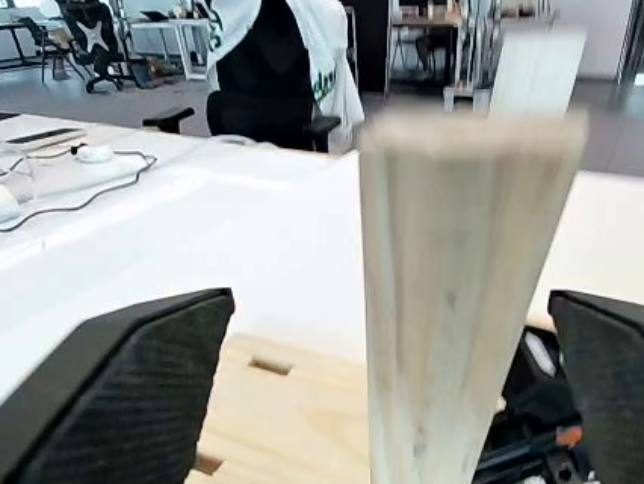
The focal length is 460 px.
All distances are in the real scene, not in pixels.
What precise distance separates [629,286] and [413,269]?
0.404 meters

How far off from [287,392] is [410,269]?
0.203 meters

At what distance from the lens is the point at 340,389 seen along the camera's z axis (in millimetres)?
283

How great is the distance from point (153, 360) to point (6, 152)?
89.1 cm

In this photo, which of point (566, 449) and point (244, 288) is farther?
point (244, 288)

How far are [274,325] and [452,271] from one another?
29.3 centimetres

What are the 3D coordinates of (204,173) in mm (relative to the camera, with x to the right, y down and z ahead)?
(-168, -99, 707)

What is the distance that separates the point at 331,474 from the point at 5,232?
498 millimetres

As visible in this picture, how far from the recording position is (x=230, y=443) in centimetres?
25.5

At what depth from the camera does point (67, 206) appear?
61.6 cm

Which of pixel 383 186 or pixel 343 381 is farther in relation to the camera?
pixel 343 381

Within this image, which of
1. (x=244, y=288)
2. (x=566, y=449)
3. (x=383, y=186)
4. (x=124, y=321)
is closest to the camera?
(x=124, y=321)

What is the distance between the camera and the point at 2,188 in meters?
0.668

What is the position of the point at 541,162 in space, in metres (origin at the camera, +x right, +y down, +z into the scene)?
(0.042, -0.015, 0.085)

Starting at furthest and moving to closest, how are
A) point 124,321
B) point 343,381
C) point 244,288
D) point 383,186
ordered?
point 244,288 → point 343,381 → point 383,186 → point 124,321

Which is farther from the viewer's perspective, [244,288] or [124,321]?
[244,288]

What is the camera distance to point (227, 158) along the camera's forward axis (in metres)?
0.760

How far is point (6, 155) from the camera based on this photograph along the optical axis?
799 millimetres

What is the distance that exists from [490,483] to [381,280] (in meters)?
0.152

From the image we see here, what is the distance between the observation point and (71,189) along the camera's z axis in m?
0.663

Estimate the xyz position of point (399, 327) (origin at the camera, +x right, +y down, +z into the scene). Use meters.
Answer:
(0.020, 0.022, 0.117)

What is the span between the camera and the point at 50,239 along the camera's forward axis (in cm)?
53.7

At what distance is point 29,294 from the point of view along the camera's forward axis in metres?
0.445
